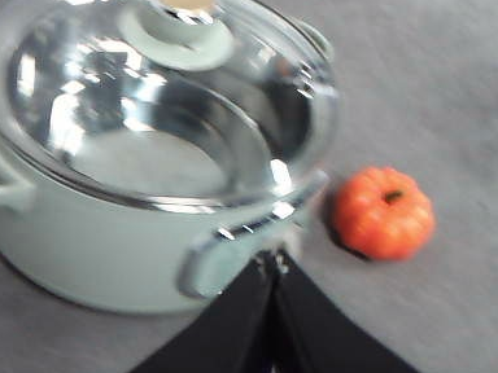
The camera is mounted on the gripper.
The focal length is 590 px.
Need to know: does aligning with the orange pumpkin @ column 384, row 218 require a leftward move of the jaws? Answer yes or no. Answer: no
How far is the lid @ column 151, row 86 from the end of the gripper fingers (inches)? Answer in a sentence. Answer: From the fingertips, the distance to the lid @ column 151, row 86 comes to 15.5 inches.
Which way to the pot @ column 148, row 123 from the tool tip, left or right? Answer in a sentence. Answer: With the gripper as reference, the pot @ column 148, row 123 sits to the left.
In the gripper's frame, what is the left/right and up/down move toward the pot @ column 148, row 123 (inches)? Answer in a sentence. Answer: The in-plane displacement from the gripper axis to the pot @ column 148, row 123 amounts to 4.3 inches left and 3.5 inches down.
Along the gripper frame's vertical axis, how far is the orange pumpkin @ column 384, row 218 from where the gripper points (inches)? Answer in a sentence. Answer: The up/down offset of the orange pumpkin @ column 384, row 218 from the tool axis, in gripper coordinates, is 5.8 inches down.
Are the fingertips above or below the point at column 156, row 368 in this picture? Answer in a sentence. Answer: In the picture, the fingertips are above the point at column 156, row 368.
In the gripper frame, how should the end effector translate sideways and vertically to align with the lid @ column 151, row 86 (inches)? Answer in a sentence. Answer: In the gripper frame, pointing the fingers straight at the lid @ column 151, row 86 calls for a shift of 4.1 inches left and 2.1 inches down.
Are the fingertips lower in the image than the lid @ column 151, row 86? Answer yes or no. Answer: Yes.
